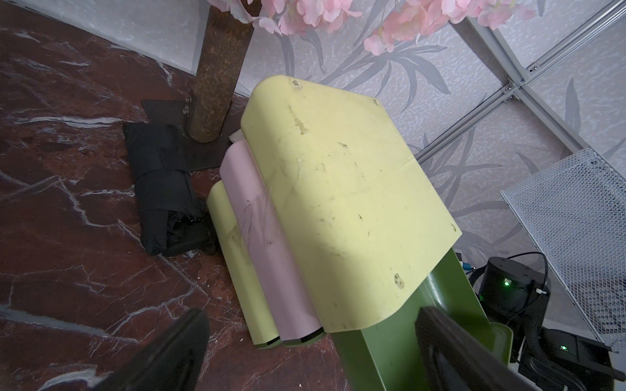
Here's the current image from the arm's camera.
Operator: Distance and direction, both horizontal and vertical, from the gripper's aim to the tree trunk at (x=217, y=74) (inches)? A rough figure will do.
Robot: left: 5; up: 4
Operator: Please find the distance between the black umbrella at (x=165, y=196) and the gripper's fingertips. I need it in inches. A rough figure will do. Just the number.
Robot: 10
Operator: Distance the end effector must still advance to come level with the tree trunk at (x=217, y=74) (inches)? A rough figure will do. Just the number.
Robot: 11
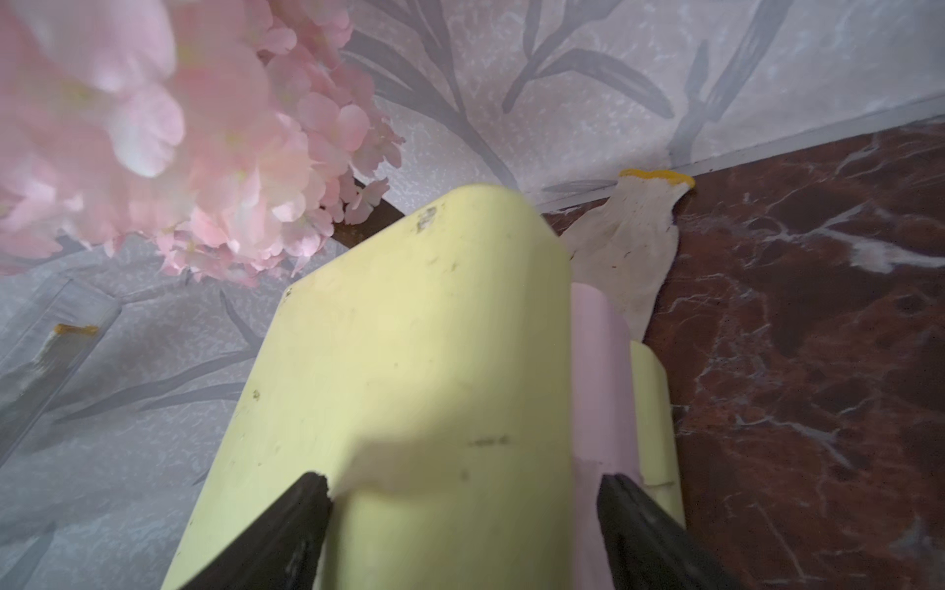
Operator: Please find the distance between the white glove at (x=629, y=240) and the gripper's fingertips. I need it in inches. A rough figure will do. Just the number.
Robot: 12
